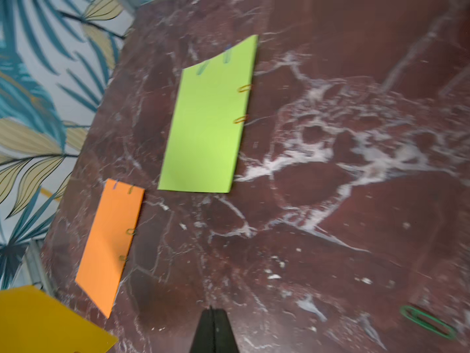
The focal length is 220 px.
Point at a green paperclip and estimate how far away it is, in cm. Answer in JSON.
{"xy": [409, 311], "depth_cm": 16.3}
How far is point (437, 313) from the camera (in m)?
0.154
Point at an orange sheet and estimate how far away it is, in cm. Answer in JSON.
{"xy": [104, 258], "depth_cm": 41.6}
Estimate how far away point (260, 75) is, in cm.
29.8
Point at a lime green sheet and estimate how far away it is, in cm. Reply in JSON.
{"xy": [205, 135], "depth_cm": 33.1}
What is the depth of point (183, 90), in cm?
39.1
